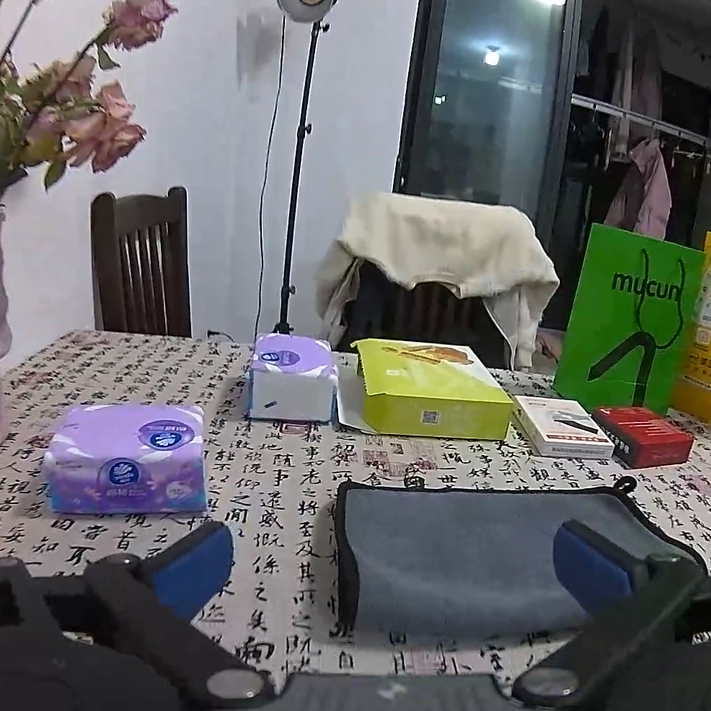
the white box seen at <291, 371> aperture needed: 10.0 cm.
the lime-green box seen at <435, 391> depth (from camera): 63.0 cm.
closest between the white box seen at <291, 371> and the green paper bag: The white box.
